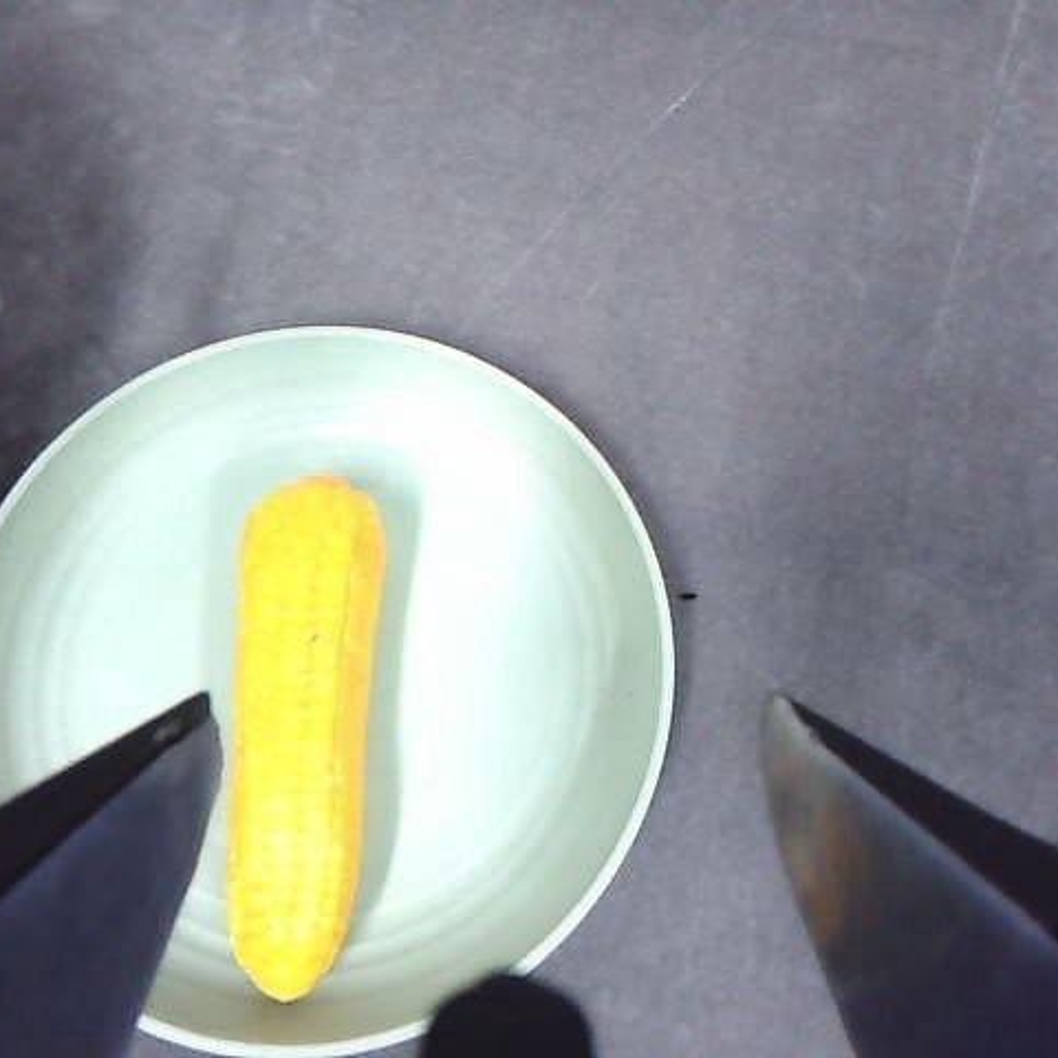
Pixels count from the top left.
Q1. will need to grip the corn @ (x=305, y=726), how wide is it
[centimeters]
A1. 3.6 centimeters

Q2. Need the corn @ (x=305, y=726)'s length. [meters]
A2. 0.137 meters

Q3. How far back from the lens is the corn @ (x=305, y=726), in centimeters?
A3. 25.5 centimeters

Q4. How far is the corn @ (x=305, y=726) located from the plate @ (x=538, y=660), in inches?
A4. 3.0 inches

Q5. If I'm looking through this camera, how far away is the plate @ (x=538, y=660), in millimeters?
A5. 297 millimeters

